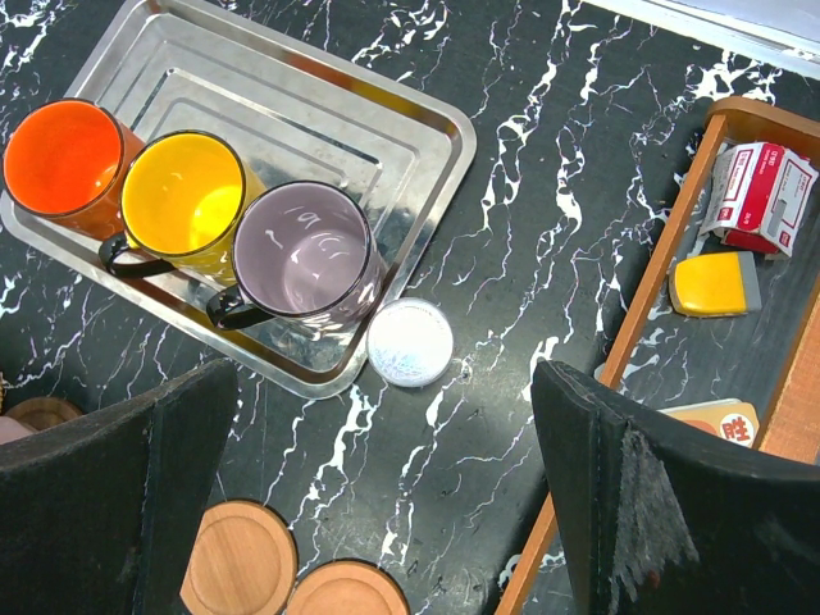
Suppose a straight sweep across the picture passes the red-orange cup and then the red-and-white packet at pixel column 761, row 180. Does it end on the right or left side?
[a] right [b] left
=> [a]
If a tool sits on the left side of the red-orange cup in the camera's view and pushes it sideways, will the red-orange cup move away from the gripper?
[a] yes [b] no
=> [b]
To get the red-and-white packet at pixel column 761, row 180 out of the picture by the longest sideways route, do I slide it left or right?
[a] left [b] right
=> [a]
